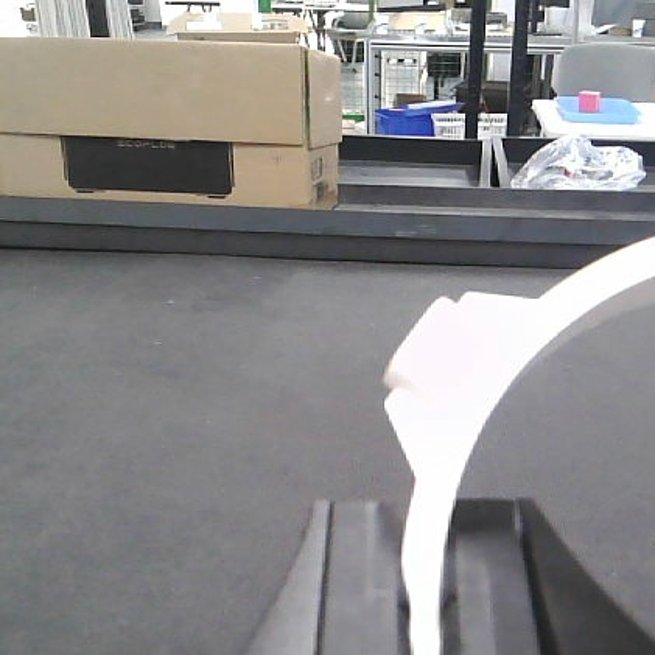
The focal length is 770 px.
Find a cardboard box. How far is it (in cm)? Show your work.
Location: (143, 119)
Edge pixels: (151, 199), (157, 41)
Span in pixels = √((157 − 151)² + (199 − 41)²) = 158 px
Physical span ≈ 21.9 cm
Depth = focal length × physical span ÷ span in pixels = 770 × 21.9 ÷ 158 = 106.7 cm
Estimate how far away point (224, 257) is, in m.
1.125
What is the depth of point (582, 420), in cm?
72.5
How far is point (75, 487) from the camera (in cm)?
60.8
